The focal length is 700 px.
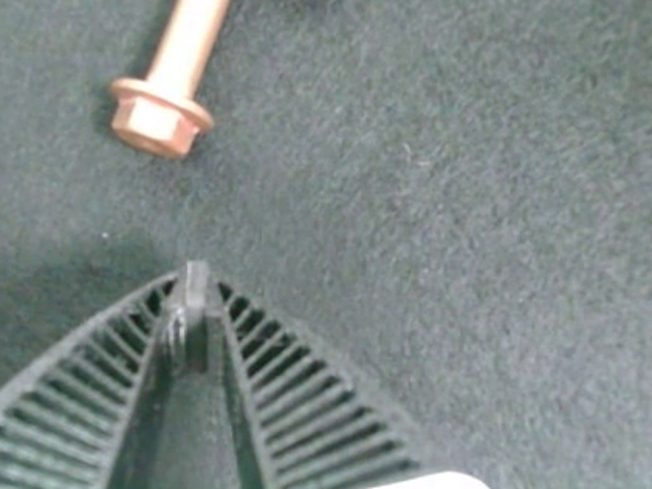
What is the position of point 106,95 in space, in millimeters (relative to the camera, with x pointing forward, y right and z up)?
(141, -46, 31)

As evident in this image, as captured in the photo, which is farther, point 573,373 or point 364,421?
point 573,373

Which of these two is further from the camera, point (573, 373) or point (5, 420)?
point (573, 373)

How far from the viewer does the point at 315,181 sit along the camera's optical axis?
0.14 meters

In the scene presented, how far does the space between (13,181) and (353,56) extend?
7.5 cm

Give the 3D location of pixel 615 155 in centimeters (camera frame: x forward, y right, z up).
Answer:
(13.7, 5.4, 1.7)

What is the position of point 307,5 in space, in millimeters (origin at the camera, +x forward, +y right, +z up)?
(141, -4, 49)

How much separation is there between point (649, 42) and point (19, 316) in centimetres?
13.5

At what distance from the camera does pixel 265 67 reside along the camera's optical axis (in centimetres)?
14.1

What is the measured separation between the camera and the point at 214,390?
13.6cm

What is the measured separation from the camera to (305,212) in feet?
0.45

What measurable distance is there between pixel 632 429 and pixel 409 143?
2.58 inches

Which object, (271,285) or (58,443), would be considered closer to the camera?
(58,443)

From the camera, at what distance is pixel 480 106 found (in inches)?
5.46

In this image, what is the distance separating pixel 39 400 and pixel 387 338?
0.07 m

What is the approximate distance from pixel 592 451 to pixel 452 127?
6.4cm

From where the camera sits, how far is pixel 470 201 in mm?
137

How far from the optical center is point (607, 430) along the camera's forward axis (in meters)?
0.13

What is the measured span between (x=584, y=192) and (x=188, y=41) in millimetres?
80

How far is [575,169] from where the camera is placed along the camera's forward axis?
0.14m

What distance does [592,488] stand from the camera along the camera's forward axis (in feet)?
0.44
